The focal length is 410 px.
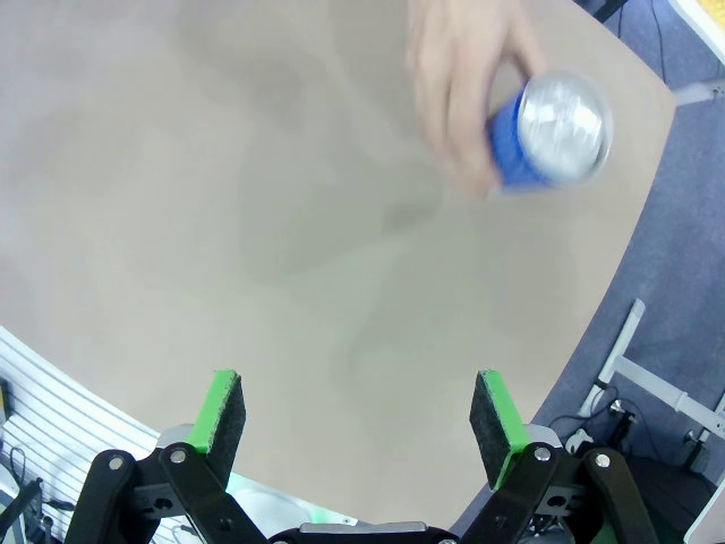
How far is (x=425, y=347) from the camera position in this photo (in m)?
0.37

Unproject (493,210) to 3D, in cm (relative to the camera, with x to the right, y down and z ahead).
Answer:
(11.6, -6.3, 35.4)

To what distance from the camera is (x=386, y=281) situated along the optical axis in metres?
0.36

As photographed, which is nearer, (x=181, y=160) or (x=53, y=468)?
(x=181, y=160)

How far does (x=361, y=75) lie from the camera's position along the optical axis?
324mm

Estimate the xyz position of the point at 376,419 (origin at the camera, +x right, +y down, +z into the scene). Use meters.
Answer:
(0.012, 0.133, 0.378)

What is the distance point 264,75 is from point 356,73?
0.260ft

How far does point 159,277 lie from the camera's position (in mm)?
337

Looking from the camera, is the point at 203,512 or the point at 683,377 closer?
the point at 203,512

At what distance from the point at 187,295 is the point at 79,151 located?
0.18m

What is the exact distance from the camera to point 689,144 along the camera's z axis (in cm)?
125.0

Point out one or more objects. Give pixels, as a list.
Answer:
- blue can (549, 129)

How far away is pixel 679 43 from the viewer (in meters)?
1.19

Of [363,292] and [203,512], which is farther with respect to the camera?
[363,292]

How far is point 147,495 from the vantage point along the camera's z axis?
0.272 feet

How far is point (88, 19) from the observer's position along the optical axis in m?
0.29

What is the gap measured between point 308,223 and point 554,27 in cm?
31.7

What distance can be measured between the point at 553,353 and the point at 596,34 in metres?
0.34
